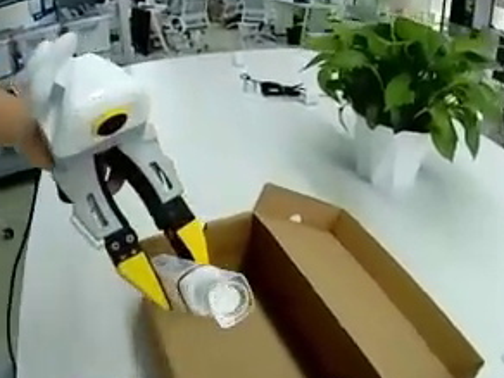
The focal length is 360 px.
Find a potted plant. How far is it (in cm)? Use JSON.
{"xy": [411, 81], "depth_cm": 49.6}
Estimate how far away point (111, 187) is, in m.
0.288
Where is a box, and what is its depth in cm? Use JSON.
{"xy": [342, 315], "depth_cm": 33.3}
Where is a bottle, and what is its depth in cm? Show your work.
Location: (199, 289)
Opposite edges: (192, 313), (206, 266)
Size in the image = sqrt((206 - 192)**2 + (313 - 266)**2) = 49 px
Real size ~ 3.1 cm
Distance from the camera = focal length * real size / size in the image = 360 * 3.1 / 49 = 22.8 cm
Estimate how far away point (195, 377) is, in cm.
36.5
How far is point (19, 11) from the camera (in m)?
2.788
